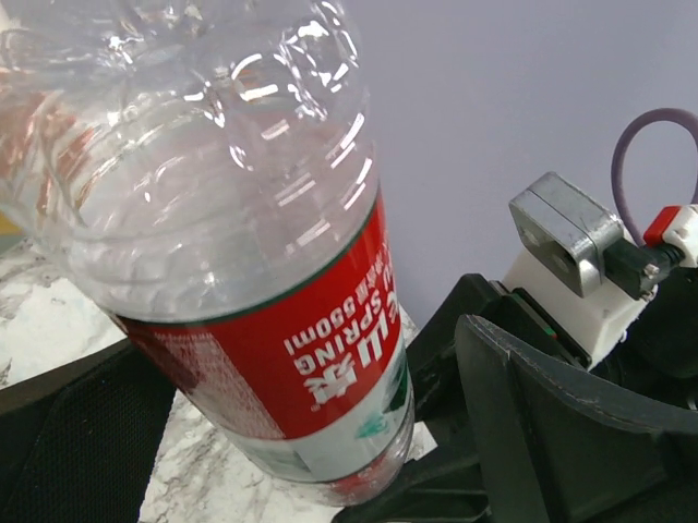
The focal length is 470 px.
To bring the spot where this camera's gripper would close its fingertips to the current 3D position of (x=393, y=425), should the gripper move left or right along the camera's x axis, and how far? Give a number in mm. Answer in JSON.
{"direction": "right", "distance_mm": 22}

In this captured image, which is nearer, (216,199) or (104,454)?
(216,199)

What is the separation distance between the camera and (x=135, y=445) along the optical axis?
0.112 meters

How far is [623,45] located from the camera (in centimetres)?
66.9

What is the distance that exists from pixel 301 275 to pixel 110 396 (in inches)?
2.26

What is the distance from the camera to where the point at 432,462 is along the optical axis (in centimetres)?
20.7

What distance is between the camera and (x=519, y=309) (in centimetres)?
22.0

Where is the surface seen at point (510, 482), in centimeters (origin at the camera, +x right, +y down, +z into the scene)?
(3.7, 5.0, 10.6)

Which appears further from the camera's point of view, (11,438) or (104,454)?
(104,454)

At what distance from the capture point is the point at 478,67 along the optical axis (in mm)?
757

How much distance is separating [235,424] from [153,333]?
0.038 metres

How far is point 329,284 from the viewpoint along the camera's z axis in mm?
79

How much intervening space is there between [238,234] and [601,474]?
2.59 inches

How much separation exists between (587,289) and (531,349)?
99mm

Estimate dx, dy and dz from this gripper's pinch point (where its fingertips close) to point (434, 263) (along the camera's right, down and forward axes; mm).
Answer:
(167, -17, 729)

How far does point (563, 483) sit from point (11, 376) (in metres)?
0.448

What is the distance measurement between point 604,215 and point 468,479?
0.126m

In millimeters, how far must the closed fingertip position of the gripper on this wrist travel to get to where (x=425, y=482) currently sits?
105

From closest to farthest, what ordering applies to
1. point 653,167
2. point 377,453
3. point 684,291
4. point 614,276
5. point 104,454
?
point 104,454
point 377,453
point 614,276
point 684,291
point 653,167

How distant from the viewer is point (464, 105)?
78.3 centimetres

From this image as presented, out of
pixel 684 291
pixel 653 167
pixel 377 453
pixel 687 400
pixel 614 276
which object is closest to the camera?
pixel 377 453

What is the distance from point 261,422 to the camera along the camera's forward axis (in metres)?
0.104

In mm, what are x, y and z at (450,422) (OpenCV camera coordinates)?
(55, 88, 256)

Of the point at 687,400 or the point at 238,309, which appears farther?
the point at 687,400

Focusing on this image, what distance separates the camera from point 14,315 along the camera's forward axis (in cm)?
41.5

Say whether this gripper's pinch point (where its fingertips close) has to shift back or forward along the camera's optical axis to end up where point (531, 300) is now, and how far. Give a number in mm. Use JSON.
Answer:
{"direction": "forward", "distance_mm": 76}

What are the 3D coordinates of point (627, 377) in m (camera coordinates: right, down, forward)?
(0.151, 0.063, 0.255)
